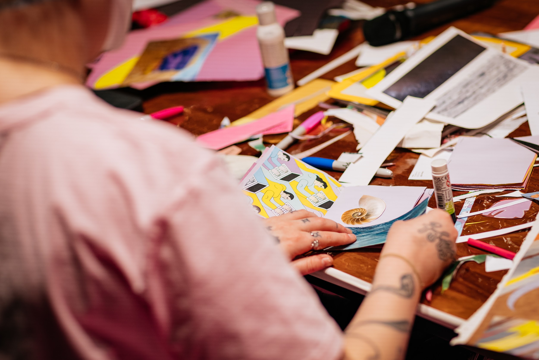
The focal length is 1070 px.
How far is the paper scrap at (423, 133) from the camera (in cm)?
160.6
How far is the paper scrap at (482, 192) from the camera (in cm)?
148.8
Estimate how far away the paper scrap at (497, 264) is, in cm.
139.0
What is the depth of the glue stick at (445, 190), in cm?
144.3
